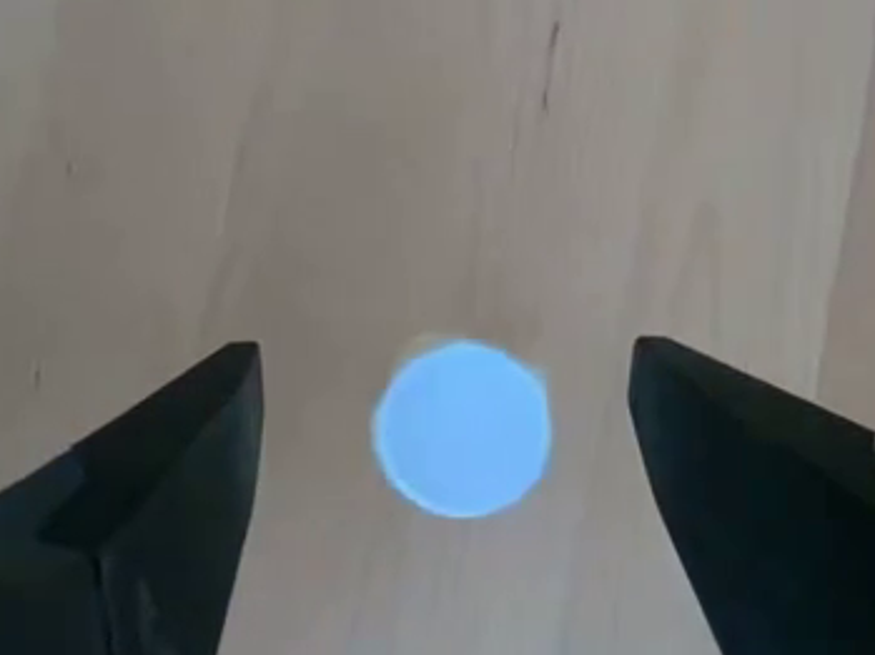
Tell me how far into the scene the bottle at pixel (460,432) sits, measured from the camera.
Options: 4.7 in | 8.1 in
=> 4.7 in
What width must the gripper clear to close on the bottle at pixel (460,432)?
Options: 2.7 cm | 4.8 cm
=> 2.7 cm
